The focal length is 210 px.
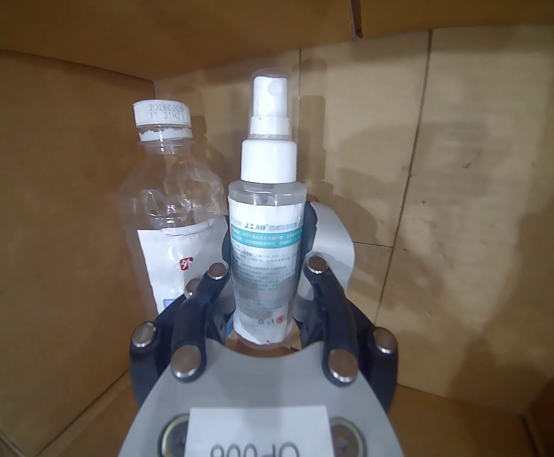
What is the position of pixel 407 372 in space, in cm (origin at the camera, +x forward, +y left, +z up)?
(13.7, -9.6, -10.8)

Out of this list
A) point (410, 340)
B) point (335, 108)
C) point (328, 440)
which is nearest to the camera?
point (328, 440)

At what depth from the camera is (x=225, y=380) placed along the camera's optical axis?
55mm

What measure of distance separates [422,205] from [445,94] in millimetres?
54

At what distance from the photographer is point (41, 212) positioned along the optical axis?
99 millimetres

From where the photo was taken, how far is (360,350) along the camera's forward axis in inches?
2.59

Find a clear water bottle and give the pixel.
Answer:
[168,208]

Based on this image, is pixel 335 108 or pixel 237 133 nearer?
pixel 335 108

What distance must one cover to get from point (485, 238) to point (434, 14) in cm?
10.7

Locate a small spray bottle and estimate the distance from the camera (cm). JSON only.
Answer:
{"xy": [266, 204], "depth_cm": 9.3}

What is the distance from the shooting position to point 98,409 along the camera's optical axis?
0.416 feet

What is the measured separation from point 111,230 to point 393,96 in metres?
0.183

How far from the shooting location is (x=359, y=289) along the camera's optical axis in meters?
0.136

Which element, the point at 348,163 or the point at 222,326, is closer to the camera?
the point at 222,326

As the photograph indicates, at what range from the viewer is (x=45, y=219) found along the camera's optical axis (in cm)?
10.1

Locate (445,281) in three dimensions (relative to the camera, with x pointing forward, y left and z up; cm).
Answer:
(11.4, -10.0, -3.6)

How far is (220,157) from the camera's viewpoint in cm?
14.9

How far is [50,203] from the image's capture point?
0.102m

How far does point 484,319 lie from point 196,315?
0.156 meters
